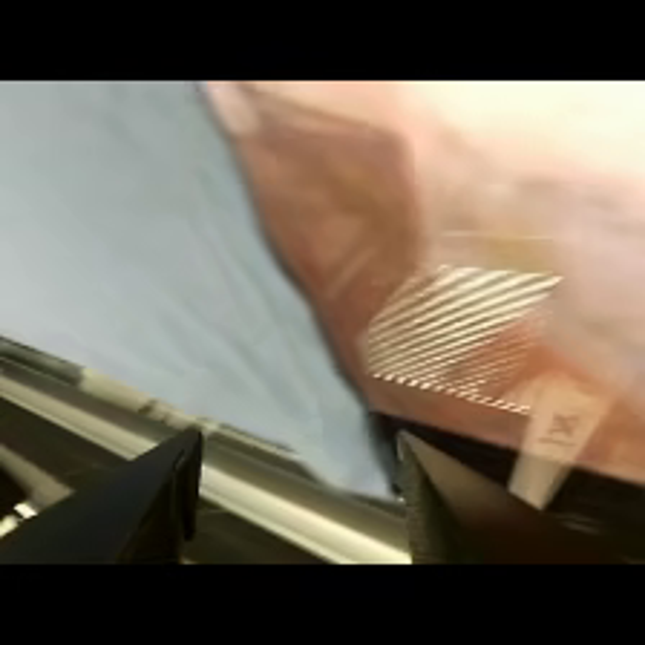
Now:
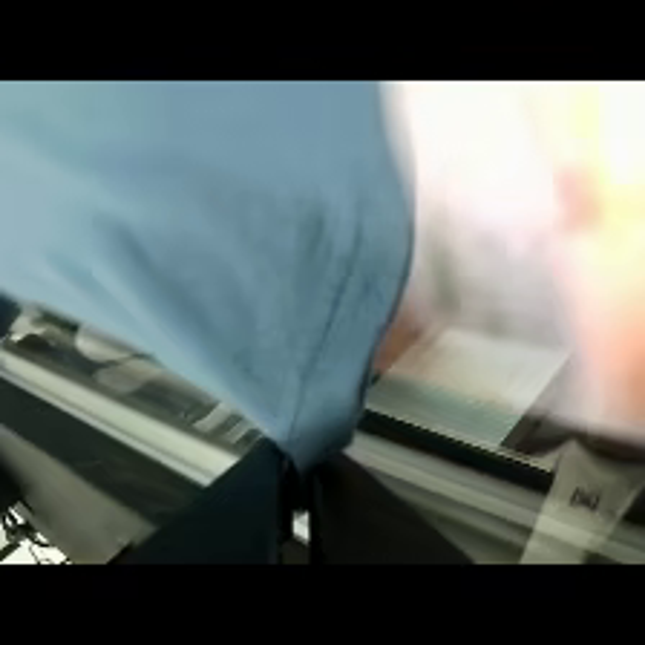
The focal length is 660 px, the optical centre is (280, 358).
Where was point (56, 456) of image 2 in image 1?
[47, 466]
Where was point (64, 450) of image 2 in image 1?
[54, 460]
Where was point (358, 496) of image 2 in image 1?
on the gripper
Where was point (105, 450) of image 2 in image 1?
[90, 457]
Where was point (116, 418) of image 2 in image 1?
[96, 427]
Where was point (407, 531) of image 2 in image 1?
on the gripper
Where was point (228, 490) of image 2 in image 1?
on the gripper
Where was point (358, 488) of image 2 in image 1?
on the gripper
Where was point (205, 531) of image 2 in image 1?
on the gripper
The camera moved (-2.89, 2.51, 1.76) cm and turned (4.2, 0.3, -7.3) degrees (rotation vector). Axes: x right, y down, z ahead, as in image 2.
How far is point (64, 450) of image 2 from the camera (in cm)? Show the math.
Same point in image 1: (54, 460)
Lens distortion: small
With the camera's turn undone = (54, 460) rotated by (-4.2, -0.3, 7.3) degrees = (33, 480)
Parallax in x = 33 − 64 = -31 px
Pixels from centre = 33 − 280 = -247 px
Depth = (focal length × move right − pixels from centre × move ahead) ÷ parallax = (660 × (-2.89) − (-247) × 1.76) ÷ (-31) = (-1907.4 − (-434.72)) ÷ (-31) = -1472.68 ÷ (-31) = 47.5 cm
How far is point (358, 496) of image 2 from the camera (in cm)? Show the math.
Same point in image 1: it moves with the camera, so can't triangulate
Estimated depth ≈ 12.2 cm
